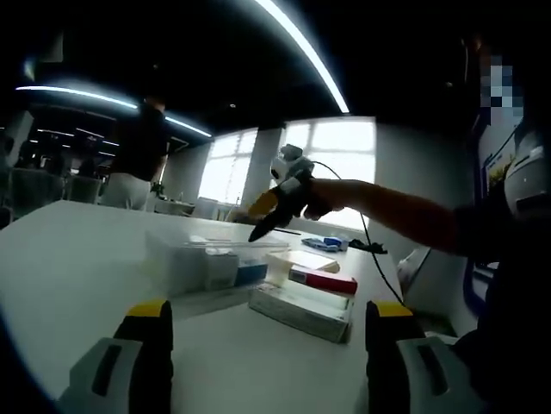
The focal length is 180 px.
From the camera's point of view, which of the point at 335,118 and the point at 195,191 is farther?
the point at 195,191

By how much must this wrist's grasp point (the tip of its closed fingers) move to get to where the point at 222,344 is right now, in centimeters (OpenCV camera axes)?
(-4.2, 6.2, 0.5)

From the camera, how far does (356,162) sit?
2.23 meters

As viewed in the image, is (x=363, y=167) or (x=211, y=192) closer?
(x=363, y=167)

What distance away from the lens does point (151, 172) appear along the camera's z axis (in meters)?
1.15

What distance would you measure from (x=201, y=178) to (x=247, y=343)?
4.60m

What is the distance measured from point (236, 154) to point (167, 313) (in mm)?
3874

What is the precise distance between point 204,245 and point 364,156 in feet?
8.27

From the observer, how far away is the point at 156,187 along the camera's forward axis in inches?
131.36

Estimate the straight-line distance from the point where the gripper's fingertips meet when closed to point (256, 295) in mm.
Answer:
98

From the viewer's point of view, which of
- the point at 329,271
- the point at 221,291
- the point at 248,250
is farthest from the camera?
the point at 329,271

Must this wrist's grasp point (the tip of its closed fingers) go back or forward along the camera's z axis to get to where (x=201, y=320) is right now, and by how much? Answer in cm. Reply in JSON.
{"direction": "forward", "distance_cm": 3.3}

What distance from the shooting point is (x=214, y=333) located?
14.2 cm

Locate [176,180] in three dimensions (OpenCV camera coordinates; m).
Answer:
(-2.978, -1.155, 5.029)

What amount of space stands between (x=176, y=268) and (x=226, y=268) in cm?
7.7

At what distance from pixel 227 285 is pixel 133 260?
171 millimetres

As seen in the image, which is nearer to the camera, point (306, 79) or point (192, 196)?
point (306, 79)

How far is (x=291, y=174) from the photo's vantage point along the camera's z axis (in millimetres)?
330

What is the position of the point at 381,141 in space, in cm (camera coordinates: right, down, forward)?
(150.7, -105.7, 201.2)

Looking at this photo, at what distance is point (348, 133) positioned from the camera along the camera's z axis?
2.32 metres

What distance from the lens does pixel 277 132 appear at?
9.868ft

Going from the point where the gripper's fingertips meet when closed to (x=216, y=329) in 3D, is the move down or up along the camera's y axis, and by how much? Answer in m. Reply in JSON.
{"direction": "down", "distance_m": 0.060}

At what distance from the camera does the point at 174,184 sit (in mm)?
5106

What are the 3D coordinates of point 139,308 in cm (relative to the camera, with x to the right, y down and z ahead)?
(-7.4, 5.0, 7.1)

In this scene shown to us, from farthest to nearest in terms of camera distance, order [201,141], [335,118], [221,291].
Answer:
[201,141] → [335,118] → [221,291]

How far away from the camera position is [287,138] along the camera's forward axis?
9.692 feet

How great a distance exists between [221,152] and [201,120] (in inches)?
40.50
